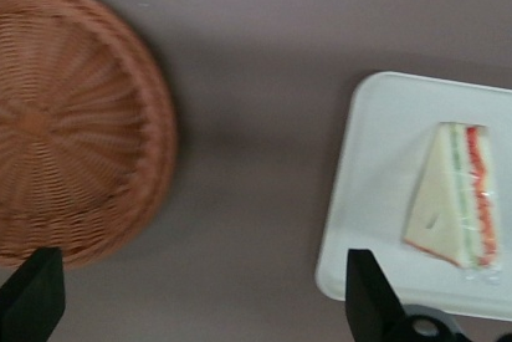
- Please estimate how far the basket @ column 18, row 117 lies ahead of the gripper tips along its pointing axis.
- About 33 centimeters
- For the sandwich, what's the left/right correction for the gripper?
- Right 22 centimeters
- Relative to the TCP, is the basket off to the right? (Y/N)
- N
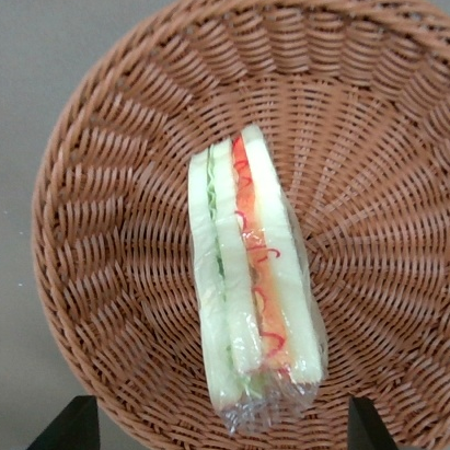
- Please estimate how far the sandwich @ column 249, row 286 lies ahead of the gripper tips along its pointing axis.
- About 3 centimeters
